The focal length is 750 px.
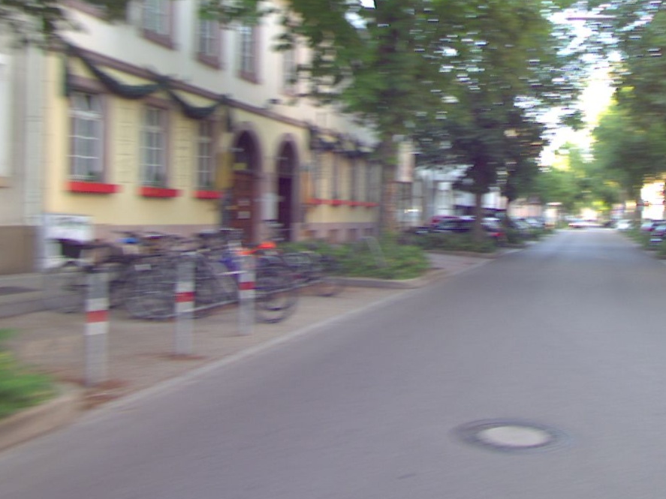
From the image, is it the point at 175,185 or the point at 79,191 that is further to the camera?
the point at 175,185

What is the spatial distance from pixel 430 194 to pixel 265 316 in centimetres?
3820

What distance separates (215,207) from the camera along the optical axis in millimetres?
21257

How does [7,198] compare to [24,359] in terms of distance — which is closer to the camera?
[24,359]

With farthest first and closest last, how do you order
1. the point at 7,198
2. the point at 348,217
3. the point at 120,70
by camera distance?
the point at 348,217 > the point at 120,70 > the point at 7,198

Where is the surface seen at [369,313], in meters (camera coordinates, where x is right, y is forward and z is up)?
(0.58, 11.50, -0.94)

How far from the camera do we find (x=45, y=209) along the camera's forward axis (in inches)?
578

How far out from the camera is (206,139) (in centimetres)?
2107

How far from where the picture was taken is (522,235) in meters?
42.1

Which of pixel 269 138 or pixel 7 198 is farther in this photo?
pixel 269 138

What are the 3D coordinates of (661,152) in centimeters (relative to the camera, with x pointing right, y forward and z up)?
(1822, 3976, 518)

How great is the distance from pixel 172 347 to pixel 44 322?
245 cm

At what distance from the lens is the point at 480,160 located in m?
28.6

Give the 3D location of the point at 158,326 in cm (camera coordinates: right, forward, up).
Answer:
(-221, 982, -94)

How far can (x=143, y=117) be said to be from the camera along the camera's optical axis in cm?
1832

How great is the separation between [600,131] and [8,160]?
45365 mm

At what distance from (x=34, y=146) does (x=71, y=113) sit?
1343 mm

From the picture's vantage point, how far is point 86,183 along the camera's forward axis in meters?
15.7

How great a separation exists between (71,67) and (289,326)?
335 inches

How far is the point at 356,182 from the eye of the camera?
33.2 metres

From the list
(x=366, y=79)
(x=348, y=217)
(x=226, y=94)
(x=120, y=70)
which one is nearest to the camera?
(x=366, y=79)

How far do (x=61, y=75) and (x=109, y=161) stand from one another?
7.43 feet

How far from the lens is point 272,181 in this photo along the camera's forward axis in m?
24.8
